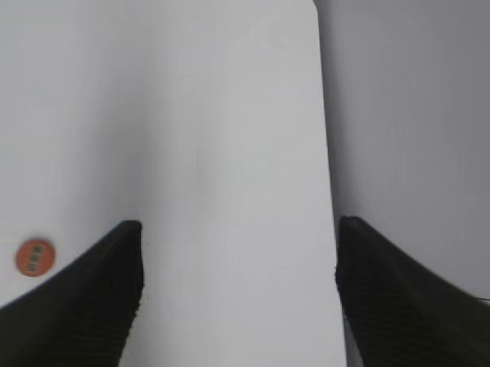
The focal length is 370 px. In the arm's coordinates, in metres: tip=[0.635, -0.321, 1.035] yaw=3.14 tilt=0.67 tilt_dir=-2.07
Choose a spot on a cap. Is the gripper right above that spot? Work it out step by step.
Cap: at (34, 258)
Where the gripper would land: (146, 235)
Gap right in the image ≈ -0.086 m
Gap up in the image ≈ -0.016 m
Image right, in the arm's axes = (cos(yaw), sin(yaw)) = (cos(3.14), sin(3.14)) = (-1.000, 0.002)
Image up, in the arm's axes = (-sin(yaw), cos(yaw)) = (-0.002, -1.000)
Move = gap right * image right + gap up * image up = -0.086 * (-1.000, 0.002) + (-0.016) * (-0.002, -1.000) = (0.086, 0.016) m
New position = tip + move = (0.635, -0.321) + (0.086, 0.016) = (0.721, -0.305) m
Distance to move = sqrt(0.086^2 + 0.016^2) = 0.087 m
Lined up (within 0.02 m)? 0.087 >= 0.02, so no
